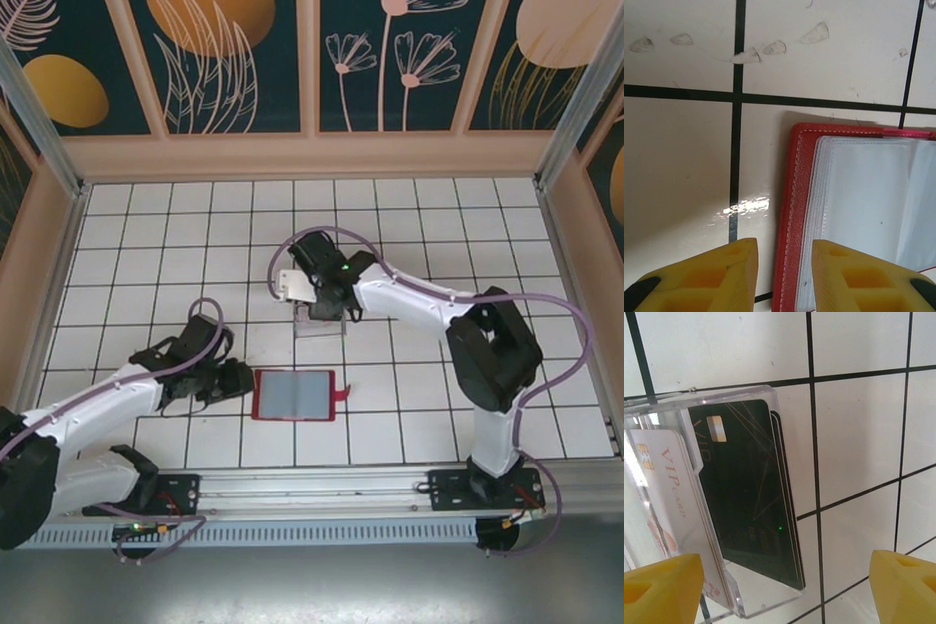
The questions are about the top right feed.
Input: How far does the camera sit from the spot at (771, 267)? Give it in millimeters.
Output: 130 millimeters
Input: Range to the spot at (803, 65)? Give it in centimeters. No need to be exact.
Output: 11 centimeters
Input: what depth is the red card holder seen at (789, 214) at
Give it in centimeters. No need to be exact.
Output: 12 centimeters
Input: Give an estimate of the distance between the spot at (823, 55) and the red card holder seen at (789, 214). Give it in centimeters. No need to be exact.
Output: 8 centimeters
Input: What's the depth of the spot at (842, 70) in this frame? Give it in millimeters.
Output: 123 millimeters
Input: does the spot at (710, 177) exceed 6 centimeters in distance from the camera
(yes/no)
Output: yes
